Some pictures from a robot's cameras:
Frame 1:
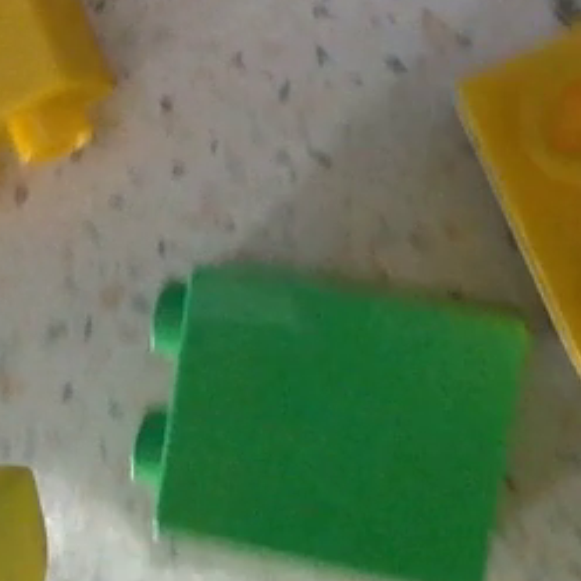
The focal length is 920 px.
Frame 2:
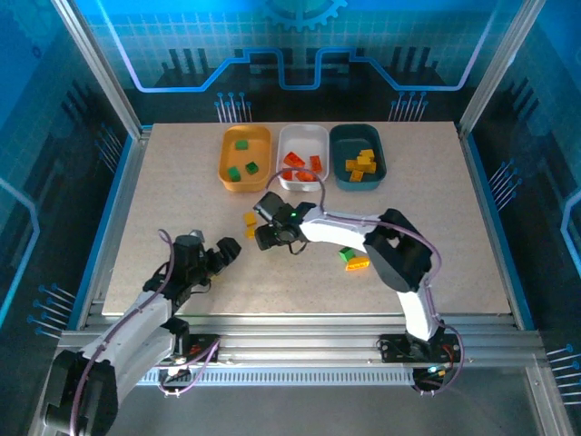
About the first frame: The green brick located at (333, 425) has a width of 1.5 in.
